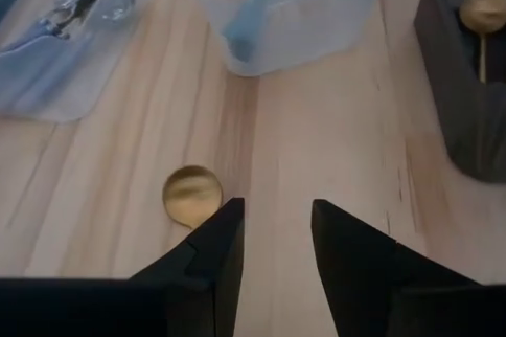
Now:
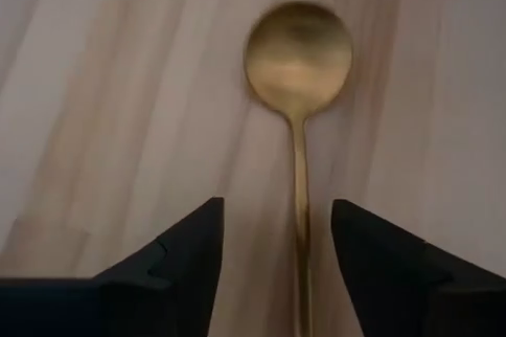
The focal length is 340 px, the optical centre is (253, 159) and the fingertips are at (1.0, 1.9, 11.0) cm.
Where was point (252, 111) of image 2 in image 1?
[173, 226]
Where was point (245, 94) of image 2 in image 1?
[168, 218]
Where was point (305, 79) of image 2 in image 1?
[198, 207]
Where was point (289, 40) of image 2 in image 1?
[186, 187]
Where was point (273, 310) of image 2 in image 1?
out of view
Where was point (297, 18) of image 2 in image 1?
[188, 180]
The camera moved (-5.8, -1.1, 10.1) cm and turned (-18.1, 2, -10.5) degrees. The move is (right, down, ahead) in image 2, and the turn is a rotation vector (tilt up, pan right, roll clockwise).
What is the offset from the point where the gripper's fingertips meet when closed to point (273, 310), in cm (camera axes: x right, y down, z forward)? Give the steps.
Same point in image 1: out of view, so can't triangulate
Depth ≈ 11.2 cm
Right of the camera = (x - centre x) · depth / focal length = (273 - 253) · 11.2 / 340 = 0.7 cm
Down from the camera = (y - centre y) · depth / focal length = (310 - 159) · 11.2 / 340 = 5.0 cm
From the fingertips = (right, down, depth) - fingertips = (0.7, 5.0, 11.2) - (1.0, 1.9, 11.0) = (-0.3, 3.1, 0.2) cm
If I closed now, would that point be between the fingertips? no
